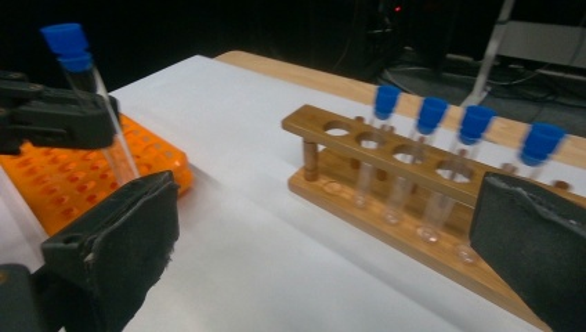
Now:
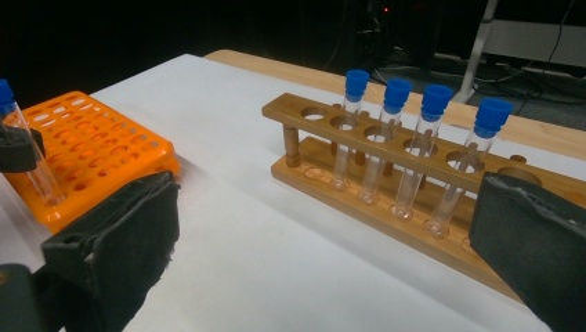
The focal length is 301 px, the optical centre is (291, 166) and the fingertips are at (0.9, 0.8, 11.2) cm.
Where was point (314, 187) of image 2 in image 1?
[333, 203]
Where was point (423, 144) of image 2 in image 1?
[457, 167]
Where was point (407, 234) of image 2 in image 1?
[432, 257]
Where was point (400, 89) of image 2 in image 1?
[435, 109]
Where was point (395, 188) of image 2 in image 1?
[422, 208]
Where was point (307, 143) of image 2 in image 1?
[325, 154]
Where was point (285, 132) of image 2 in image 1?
[305, 145]
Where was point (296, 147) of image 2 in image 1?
[315, 161]
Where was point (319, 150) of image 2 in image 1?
[338, 162]
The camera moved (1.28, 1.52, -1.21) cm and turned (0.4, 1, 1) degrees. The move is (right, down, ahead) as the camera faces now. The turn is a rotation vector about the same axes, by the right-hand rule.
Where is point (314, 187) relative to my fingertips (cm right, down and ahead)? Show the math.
Same point in image 1: (333, 203)
Lens distortion: small
Corrected for the turn = (333, 203) rotated by (-0.4, -1, -1) degrees = (328, 204)
Shift in y = 204 - 187 = 17 px
Pixels from centre = 204 - 166 = 38 px
Depth = (focal length * move down - pixels from centre * move ahead) / shift = (301 * 1.52 - 38 * (-1.21)) / 17 = (457.52 - (-45.98)) / 17 = 503.5 / 17 = 29.6 cm
Right of the camera = (x - centre x) * depth / focal length = (314 - 291) * 29.6 / 301 = 2.3 cm
Down from the camera = (y - centre y) * depth / focal length = (187 - 166) * 29.6 / 301 = 2.1 cm
From the fingertips = (right, down, depth) - fingertips = (2.3, 2.1, 29.6) - (0.9, 0.8, 11.2) = (1.4, 1.3, 18.4) cm
Between the fingers? no
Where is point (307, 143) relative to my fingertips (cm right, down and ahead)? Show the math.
Same point in image 1: (325, 154)
Lens distortion: small
Corrected for the turn = (325, 154) rotated by (-0.4, -1, -1) degrees = (319, 156)
Shift in y = 156 - 143 = 13 px
Pixels from centre = 156 - 166 = -10 px
Depth = (focal length * move down - pixels from centre * move ahead) / shift = (301 * 1.52 - (-10) * (-1.21)) / 13 = (457.52 - 12.1) / 13 = 445.42 / 13 = 34.3 cm
Right of the camera = (x - centre x) * depth / focal length = (307 - 291) * 34.3 / 301 = 1.8 cm
Down from the camera = (y - centre y) * depth / focal length = (143 - 166) * 34.3 / 301 = -2.6 cm
From the fingertips = (right, down, depth) - fingertips = (1.8, -2.6, 34.3) - (0.9, 0.8, 11.2) = (0.9, -3.4, 23.1) cm
Between the fingers? no
